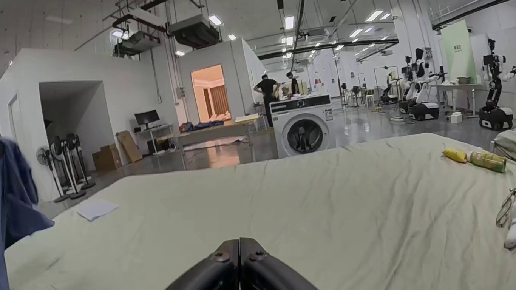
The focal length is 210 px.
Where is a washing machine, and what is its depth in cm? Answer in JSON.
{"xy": [301, 120], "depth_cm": 201.7}
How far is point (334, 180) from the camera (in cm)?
71.5
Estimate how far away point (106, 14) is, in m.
5.748
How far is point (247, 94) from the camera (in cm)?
688.1
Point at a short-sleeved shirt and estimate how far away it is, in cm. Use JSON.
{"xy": [266, 85], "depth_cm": 599.9}
